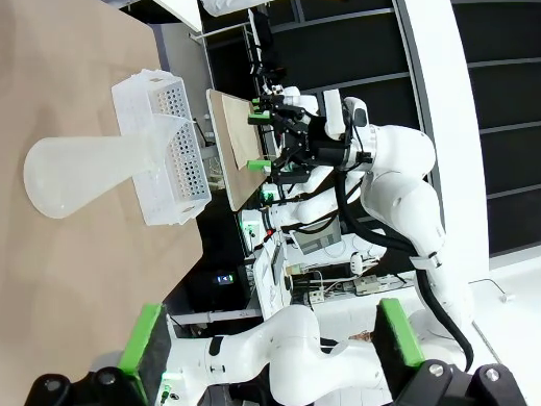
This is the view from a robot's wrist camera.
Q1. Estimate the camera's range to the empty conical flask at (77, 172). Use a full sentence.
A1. The distance between the lens and the empty conical flask at (77, 172) is 0.45 m.

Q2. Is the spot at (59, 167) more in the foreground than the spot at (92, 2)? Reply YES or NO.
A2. YES

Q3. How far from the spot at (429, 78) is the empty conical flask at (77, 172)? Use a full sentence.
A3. From the empty conical flask at (77, 172) to the spot at (429, 78) it is 4.33 m.

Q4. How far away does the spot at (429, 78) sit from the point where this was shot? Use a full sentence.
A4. In this image, the depth of the spot at (429, 78) is roughly 3.96 m.

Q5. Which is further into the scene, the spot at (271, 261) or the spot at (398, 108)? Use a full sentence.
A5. For the spot at (271, 261) versus the spot at (398, 108), the deeper object is the spot at (398, 108).

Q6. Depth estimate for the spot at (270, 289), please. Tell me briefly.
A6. The camera depth at the spot at (270, 289) is 2.09 m.

